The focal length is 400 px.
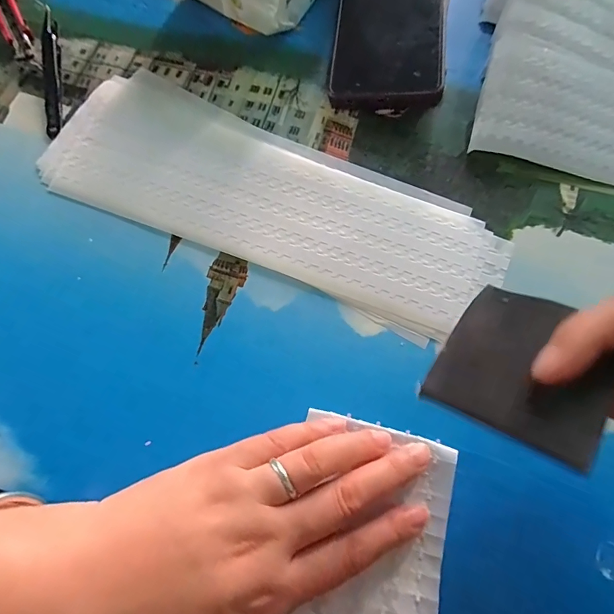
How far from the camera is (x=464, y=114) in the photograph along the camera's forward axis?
11.49 inches

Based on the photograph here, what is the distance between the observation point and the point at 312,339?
0.24 metres

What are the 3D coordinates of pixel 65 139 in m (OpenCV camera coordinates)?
(-0.162, -0.113, 0.272)

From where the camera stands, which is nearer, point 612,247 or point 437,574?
point 437,574

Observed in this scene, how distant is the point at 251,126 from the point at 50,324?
7.15 inches

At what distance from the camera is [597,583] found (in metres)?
0.20

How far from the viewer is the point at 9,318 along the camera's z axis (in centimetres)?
23.0

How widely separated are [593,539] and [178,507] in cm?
20.9

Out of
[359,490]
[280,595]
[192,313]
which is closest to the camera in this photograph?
[280,595]

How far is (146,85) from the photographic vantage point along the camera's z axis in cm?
29.1

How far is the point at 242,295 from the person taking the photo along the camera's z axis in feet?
0.80

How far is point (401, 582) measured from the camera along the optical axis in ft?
0.64

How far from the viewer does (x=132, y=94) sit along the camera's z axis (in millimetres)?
286

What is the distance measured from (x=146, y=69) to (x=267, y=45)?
92mm

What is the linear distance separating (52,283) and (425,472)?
0.781 ft

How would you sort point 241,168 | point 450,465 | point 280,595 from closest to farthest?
point 280,595 < point 450,465 < point 241,168

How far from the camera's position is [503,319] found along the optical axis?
17.4cm

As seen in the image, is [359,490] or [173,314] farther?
[173,314]

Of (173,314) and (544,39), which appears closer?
(173,314)

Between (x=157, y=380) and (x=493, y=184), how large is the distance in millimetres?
249

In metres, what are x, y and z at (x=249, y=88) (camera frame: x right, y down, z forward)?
(-0.042, -0.160, 0.296)

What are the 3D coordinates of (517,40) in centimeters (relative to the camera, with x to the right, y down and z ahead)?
(14.3, -18.1, 27.5)

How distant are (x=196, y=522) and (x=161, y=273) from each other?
14.2 centimetres
